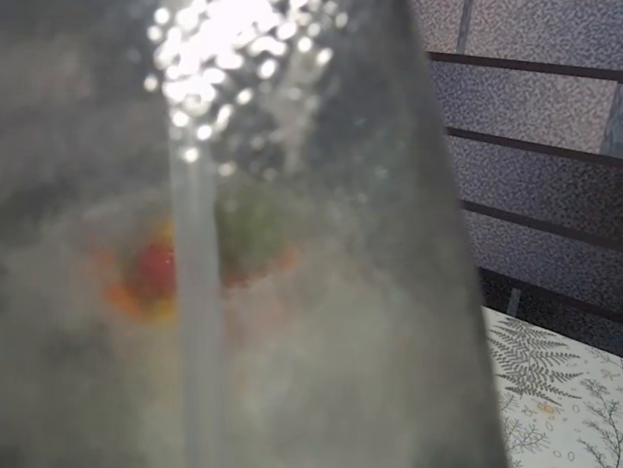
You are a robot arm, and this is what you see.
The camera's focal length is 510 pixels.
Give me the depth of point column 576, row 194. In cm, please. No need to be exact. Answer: 70
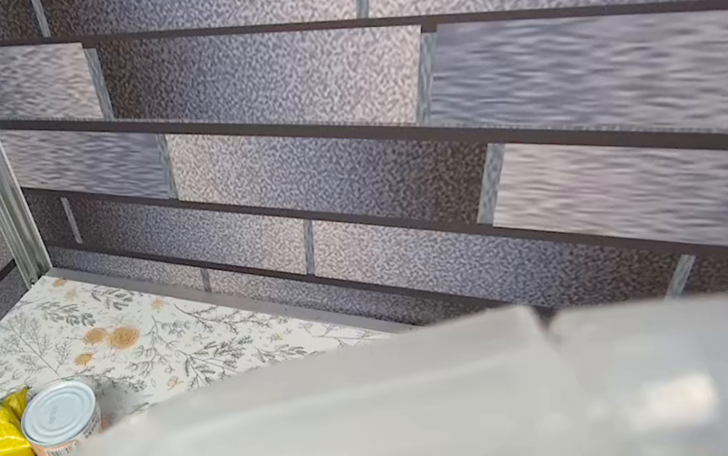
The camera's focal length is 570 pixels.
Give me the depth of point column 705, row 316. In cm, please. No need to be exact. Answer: 8
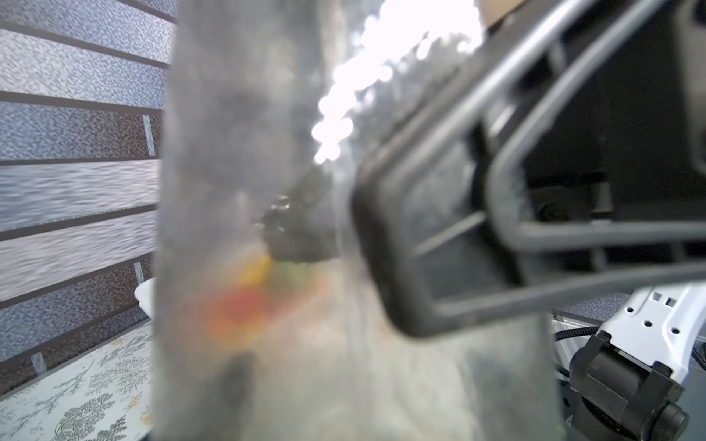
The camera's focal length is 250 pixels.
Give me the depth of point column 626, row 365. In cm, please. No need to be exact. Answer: 26
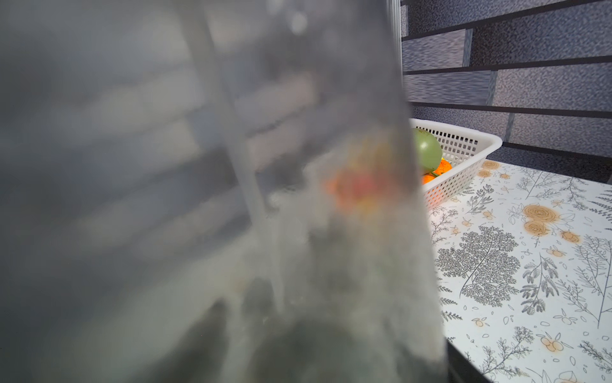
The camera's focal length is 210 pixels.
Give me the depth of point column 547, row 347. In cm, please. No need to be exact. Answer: 25
